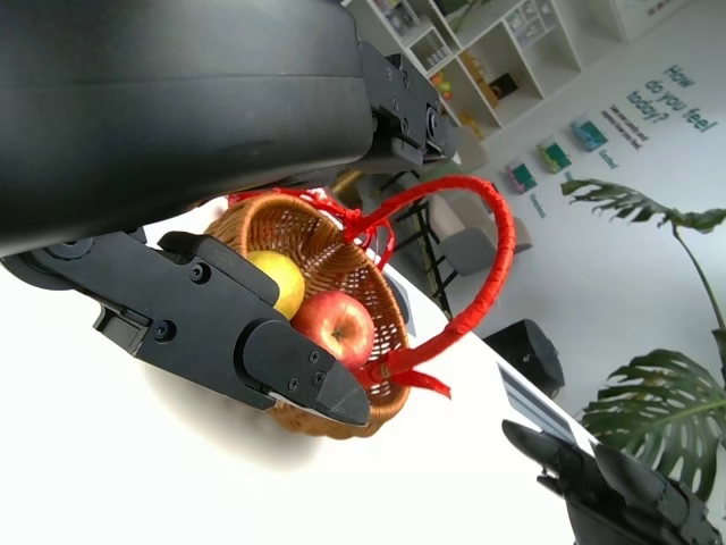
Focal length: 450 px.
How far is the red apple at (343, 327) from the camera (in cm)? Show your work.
Physical size ≈ 6.1 cm
Opposite edges: (306, 299), (371, 348)
Size in the image = √((371 - 306)² + (348 - 299)²) = 81 px
Depth = focal length · physical size / size in the image = 450 · 6.1 / 81 = 33.9 cm
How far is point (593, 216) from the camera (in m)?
2.924
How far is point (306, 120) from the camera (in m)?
0.080
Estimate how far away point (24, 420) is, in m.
0.207
